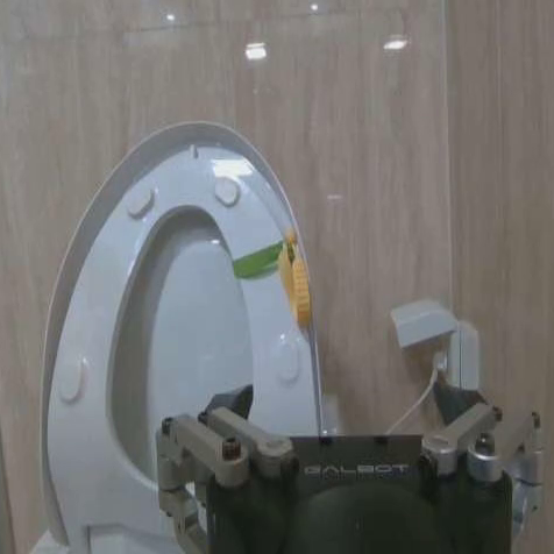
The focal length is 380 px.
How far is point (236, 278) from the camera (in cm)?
51.2
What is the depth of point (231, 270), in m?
0.56
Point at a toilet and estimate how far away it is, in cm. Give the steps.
Location: (178, 310)
Endpoints: (47, 333), (315, 346)
Size in pixels = √((315 - 47)² + (346 - 333)²) = 268 px
Actual size ≈ 36.5 cm
Distance = focal length · actual size / size in pixels = 380 · 36.5 / 268 = 51.8 cm
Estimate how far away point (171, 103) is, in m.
0.78
